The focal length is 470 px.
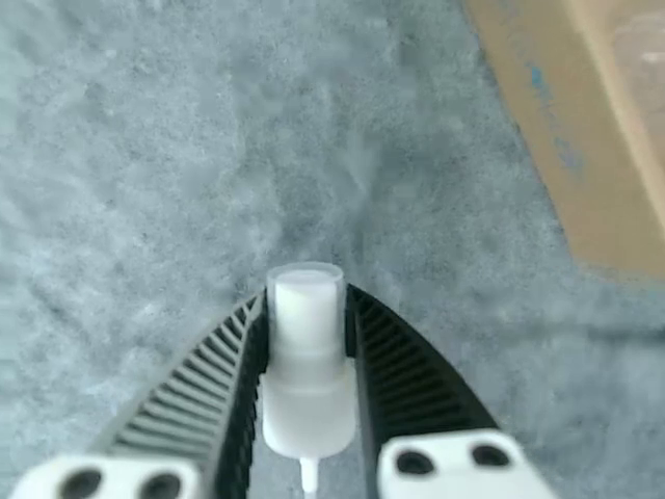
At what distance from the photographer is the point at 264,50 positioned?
0.484 ft

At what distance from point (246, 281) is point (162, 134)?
54mm

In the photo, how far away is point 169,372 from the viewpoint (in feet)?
0.32

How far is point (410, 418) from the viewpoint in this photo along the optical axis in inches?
3.38

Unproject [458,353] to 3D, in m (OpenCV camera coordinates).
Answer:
(0.045, 0.036, 0.161)

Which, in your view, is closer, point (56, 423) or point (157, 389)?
point (157, 389)

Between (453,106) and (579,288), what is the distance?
0.07 m

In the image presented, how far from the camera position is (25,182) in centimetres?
15.3

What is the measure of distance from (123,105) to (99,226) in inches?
1.55

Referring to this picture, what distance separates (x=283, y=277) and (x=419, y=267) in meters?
0.05

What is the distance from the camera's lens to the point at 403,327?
0.12m

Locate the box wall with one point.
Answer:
(582, 134)

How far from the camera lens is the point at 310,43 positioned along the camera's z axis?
0.484 feet

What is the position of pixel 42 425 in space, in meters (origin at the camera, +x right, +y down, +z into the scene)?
(-0.100, 0.062, 0.166)

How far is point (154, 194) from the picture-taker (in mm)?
154

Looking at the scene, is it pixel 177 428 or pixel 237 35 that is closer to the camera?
pixel 177 428

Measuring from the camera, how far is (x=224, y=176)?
0.15m

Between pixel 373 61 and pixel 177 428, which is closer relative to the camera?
pixel 177 428
